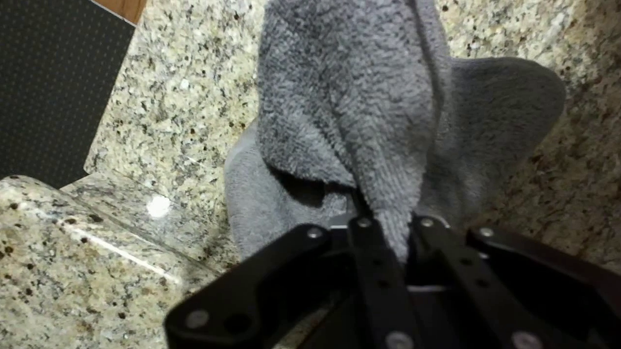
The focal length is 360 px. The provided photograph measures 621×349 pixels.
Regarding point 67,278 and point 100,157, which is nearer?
point 67,278

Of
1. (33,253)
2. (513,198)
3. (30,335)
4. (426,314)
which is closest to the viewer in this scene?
(426,314)

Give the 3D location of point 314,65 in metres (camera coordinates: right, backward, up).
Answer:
(0.002, -0.141, 0.043)

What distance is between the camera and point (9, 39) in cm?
120.9

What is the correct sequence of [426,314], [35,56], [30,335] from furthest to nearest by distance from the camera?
1. [35,56]
2. [30,335]
3. [426,314]

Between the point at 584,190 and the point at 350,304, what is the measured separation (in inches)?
14.88

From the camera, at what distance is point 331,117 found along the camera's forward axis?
0.478 ft

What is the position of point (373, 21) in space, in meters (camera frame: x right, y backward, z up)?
(0.023, -0.128, 0.055)

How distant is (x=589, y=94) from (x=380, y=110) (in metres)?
0.312

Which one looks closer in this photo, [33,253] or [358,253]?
[358,253]

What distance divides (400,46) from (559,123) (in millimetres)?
296

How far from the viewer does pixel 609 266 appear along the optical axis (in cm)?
38.1

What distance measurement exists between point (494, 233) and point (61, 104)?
1498 mm

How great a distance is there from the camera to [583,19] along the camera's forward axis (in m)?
0.316

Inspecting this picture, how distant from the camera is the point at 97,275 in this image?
0.290 m

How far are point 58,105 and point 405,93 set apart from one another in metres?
1.474

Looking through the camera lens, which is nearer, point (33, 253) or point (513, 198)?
point (33, 253)

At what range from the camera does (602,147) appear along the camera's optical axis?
1.136ft

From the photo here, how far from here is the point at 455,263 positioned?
3.86 inches

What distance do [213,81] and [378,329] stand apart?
326 mm

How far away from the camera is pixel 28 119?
1287 mm

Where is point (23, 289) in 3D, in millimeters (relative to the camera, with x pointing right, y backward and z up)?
(-238, -299, -95)

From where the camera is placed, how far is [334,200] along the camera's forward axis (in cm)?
15.9
